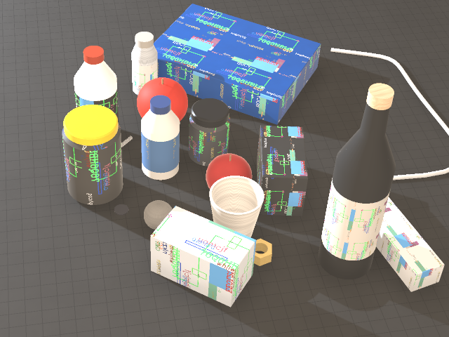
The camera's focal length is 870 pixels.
As the crow flies, the jar @ (92, 154) to the nut @ (264, 248) is 0.27m.
The estimated depth of the jar @ (92, 154) from the camera is 1.21m.
Along the camera's viewing axis, the nut @ (264, 248) is 1.23m out.
